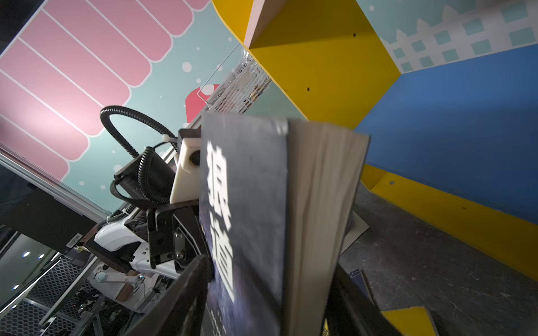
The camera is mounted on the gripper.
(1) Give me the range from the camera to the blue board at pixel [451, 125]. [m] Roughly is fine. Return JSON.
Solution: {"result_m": 0.24}
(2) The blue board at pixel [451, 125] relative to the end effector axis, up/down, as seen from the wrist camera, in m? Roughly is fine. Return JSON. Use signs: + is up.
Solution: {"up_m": 0.02}
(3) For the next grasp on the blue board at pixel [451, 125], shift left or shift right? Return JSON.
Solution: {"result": "right"}
